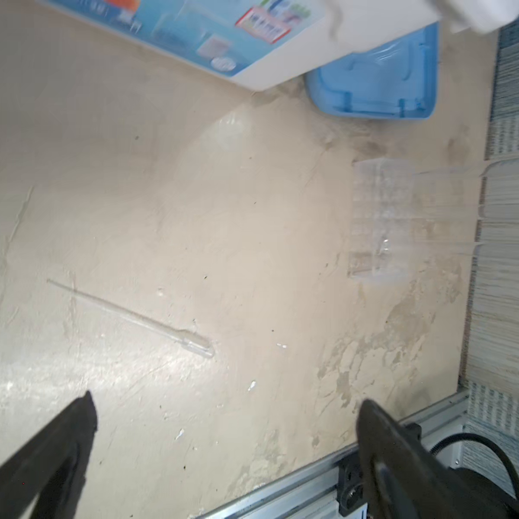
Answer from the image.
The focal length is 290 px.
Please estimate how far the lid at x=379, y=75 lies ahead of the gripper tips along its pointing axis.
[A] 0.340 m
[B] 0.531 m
[A]
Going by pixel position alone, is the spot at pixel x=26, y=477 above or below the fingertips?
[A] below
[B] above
[A]
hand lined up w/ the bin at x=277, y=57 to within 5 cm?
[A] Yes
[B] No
[B]
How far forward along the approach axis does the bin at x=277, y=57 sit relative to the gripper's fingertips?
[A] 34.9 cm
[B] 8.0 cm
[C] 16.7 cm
[C]
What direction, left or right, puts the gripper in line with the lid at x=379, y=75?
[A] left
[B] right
[B]
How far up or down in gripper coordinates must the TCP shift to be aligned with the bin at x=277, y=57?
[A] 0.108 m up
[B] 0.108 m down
[A]
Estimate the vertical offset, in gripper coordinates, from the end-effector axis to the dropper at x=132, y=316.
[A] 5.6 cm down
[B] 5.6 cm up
[A]
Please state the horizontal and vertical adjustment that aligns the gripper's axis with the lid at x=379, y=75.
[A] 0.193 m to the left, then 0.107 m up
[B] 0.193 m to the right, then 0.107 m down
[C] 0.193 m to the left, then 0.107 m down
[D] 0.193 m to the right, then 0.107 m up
[D]
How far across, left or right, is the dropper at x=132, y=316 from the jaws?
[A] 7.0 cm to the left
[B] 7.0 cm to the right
[A]
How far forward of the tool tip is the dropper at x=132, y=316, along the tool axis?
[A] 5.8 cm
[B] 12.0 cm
[B]
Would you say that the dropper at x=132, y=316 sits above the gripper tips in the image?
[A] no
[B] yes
[B]
